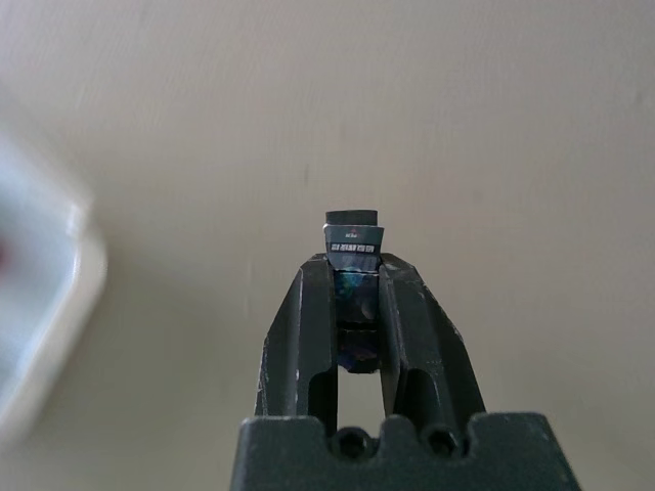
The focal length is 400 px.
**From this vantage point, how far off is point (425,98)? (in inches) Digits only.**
6.3

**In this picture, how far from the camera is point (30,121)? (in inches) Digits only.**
6.7

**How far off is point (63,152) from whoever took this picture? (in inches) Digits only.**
6.6

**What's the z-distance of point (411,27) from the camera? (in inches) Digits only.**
6.5

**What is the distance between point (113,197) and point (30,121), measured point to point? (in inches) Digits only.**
2.0

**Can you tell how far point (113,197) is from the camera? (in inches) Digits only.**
6.5

